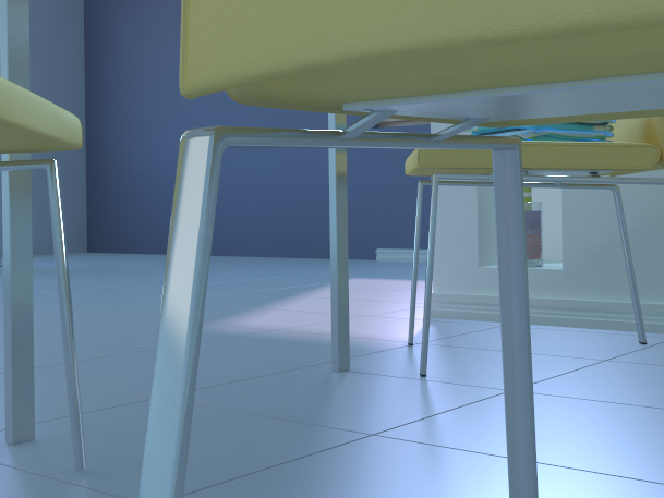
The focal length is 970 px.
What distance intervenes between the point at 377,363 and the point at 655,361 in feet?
1.59

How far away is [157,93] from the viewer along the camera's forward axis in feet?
20.6

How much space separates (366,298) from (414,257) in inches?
42.8

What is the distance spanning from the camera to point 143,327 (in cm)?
229

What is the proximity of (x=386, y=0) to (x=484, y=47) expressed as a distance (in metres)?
0.05

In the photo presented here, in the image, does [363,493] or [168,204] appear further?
[168,204]

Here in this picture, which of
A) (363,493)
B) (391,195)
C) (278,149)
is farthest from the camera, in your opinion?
(278,149)

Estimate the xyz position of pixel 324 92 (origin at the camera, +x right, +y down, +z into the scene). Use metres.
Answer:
(0.00, -0.08, 0.48)

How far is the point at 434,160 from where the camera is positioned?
155 cm

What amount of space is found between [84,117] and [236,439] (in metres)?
5.93

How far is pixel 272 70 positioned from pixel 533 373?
1259mm

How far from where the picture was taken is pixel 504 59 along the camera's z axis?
405 millimetres

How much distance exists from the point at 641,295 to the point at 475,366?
0.62 metres

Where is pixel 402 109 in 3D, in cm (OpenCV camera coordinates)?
(4, -8, 55)

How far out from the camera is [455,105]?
53 centimetres

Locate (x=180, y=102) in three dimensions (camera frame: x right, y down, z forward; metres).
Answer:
(-0.97, -0.94, 6.14)

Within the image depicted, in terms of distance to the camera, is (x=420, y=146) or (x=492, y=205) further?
(x=492, y=205)

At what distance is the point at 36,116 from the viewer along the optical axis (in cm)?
81

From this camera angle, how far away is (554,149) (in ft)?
5.11

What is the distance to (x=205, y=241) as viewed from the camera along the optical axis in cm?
47

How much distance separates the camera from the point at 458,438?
3.80ft

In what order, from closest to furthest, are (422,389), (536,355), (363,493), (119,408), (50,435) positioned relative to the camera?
(363,493) < (50,435) < (119,408) < (422,389) < (536,355)

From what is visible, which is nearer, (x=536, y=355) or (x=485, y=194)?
(x=536, y=355)
